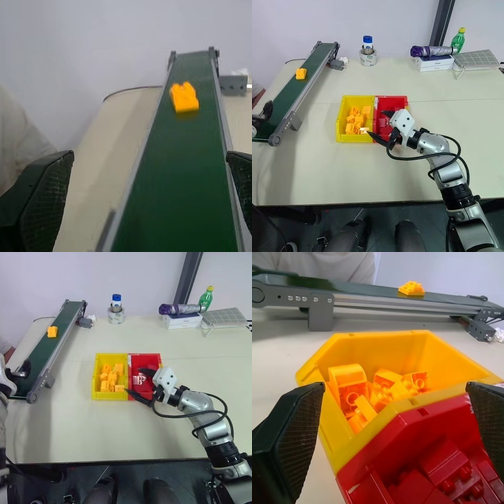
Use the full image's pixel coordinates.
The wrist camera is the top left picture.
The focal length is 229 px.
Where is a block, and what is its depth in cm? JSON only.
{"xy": [184, 97], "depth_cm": 31.9}
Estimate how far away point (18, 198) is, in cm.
6.2
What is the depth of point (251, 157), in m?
0.09
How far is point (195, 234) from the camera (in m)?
0.15
